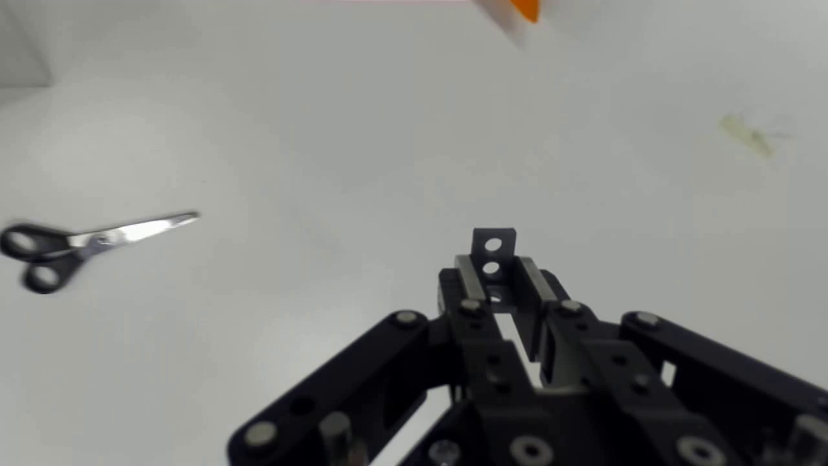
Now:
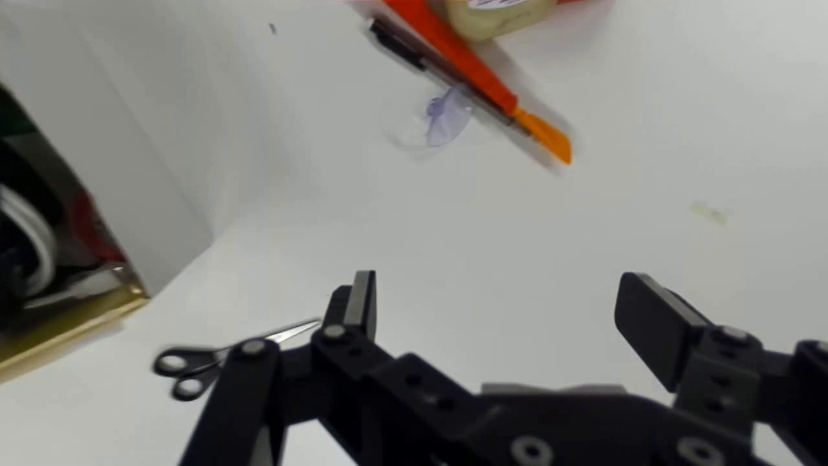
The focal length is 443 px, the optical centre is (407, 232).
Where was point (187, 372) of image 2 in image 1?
[38, 256]
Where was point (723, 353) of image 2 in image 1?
on the gripper
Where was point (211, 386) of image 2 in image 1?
[67, 279]
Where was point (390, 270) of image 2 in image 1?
[286, 159]
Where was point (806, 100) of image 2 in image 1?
out of view
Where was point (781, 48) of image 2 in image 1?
out of view
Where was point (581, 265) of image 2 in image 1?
[548, 188]
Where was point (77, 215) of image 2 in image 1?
out of view
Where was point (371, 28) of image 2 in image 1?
out of view
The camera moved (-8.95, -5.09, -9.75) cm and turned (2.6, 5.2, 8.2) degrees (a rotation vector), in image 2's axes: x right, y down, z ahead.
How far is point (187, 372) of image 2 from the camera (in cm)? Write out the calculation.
In image 1: (38, 256)
Lens distortion: small
With the camera's turn undone = (38, 256) rotated by (-2.6, -5.2, -8.2) degrees = (-29, 340)
Shift in x = -29 - 187 = -216 px
Pixels from centre = -29 - 407 = -436 px
Depth = (focal length · move right - pixels from centre · move ahead) / shift = (443 · (-8.95) - (-436) · (-9.75)) / (-216) = (-3964.85 - 4251) / (-216) = -8215.85 / (-216) = 38.0 cm
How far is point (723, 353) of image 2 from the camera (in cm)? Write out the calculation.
In image 1: it moves with the camera, so can't triangulate
Depth ≈ 10.6 cm
